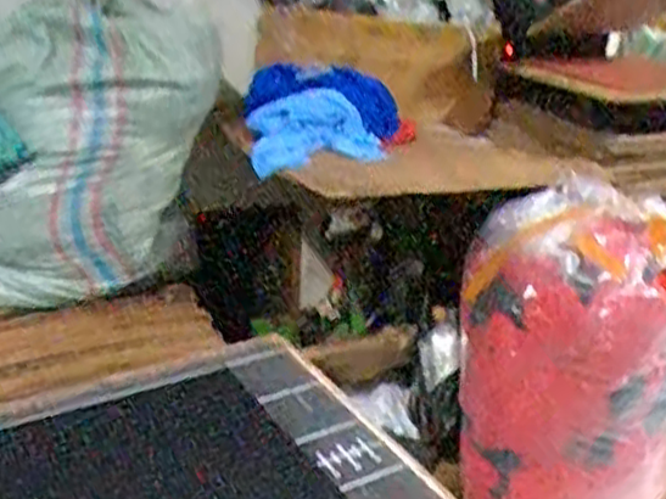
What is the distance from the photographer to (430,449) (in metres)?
1.994

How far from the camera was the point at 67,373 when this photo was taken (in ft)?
5.189

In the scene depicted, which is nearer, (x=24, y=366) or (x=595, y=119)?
(x=24, y=366)

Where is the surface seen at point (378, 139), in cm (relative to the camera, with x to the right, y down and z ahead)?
(10.4, -25.3, 195.7)

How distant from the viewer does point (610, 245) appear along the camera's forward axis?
1.590 meters

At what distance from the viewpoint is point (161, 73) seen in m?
1.565

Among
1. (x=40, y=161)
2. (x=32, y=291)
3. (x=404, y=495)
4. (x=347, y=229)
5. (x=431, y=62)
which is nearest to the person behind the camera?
(x=404, y=495)

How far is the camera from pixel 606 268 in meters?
1.560

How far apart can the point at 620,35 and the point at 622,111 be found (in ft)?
1.591

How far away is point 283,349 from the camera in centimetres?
117.4

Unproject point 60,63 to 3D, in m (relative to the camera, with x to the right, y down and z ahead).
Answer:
(-0.438, -0.299, 1.382)

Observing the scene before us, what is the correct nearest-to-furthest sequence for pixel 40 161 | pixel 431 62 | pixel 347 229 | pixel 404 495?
pixel 404 495, pixel 40 161, pixel 347 229, pixel 431 62

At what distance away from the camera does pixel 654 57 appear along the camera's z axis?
8.303 feet

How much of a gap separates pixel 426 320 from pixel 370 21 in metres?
0.734

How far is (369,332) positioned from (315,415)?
919 millimetres

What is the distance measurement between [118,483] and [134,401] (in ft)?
0.424

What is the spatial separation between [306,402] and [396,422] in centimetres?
92.4

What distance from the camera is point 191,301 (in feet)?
5.726

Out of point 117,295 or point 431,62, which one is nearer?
point 117,295

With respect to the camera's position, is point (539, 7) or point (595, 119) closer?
point (595, 119)

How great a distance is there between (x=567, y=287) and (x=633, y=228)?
20.8cm

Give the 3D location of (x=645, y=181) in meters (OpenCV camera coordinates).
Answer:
(0.787, -0.170, 2.129)

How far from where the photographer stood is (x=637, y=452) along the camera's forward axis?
1765mm
